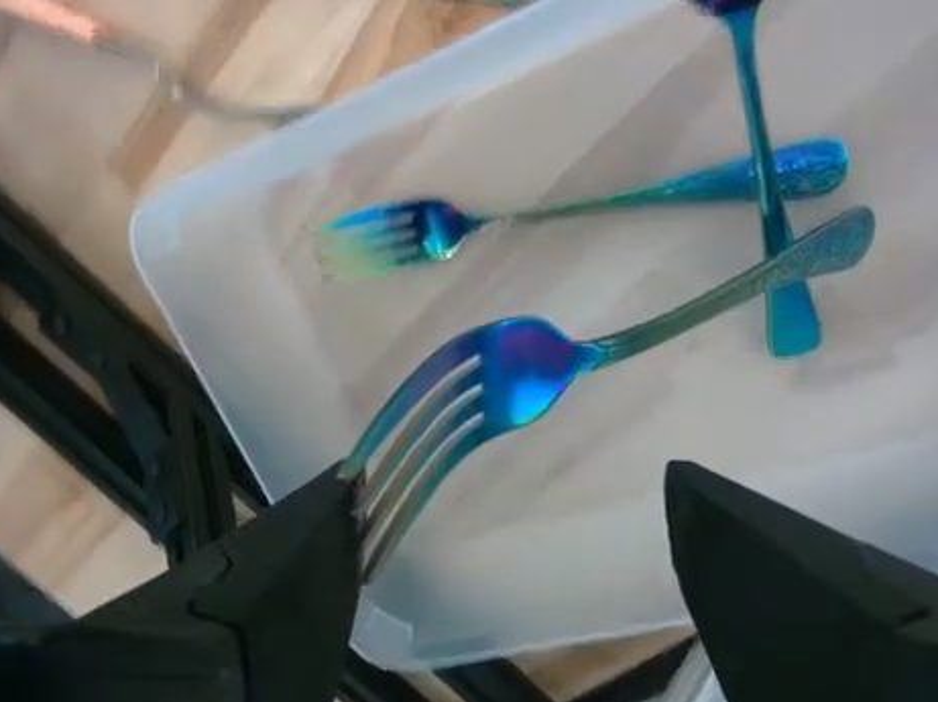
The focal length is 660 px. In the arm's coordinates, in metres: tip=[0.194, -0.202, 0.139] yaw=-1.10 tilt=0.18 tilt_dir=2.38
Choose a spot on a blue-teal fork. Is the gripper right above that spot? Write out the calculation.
Blue-teal fork: at (792, 316)
Spot straight below the gripper: (554, 265)
Offset right in the image ≈ 0.086 m
Offset up in the image ≈ -0.014 m
Image right, in the arm's axes = (cos(yaw), sin(yaw)) = (cos(-1.10), sin(-1.10)) = (0.454, -0.891)
Image up, in the arm's axes = (-sin(yaw), cos(yaw)) = (0.891, 0.454)
Move = offset right × image right + offset up × image up = 0.086 × (0.454, -0.891) + (-0.014) × (0.891, 0.454) = (0.027, -0.083) m
Target = tip + move = (0.194, -0.202) + (0.027, -0.083) = (0.221, -0.285) m
Distance to move = √(0.027² + (-0.083)²) = 0.087 m
Lined up (within 0.02 m)? 0.087 ≥ 0.02, so no
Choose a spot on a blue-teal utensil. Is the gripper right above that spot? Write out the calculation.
Blue-teal utensil: at (399, 235)
Spot straight below the gripper: (554, 265)
Offset right in the image ≈ -0.059 m
Offset up in the image ≈ 0.010 m
Image right, in the arm's axes = (cos(yaw), sin(yaw)) = (cos(-1.10), sin(-1.10)) = (0.454, -0.891)
Image up, in the arm's axes = (-sin(yaw), cos(yaw)) = (0.891, 0.454)
Move = offset right × image right + offset up × image up = -0.059 × (0.454, -0.891) + 0.010 × (0.891, 0.454) = (-0.018, 0.057) m
Target = tip + move = (0.194, -0.202) + (-0.018, 0.057) = (0.176, -0.145) m
Distance to move = √((-0.018)² + 0.057²) = 0.060 m
Lined up (within 0.02 m)? 0.060 ≥ 0.02, so no
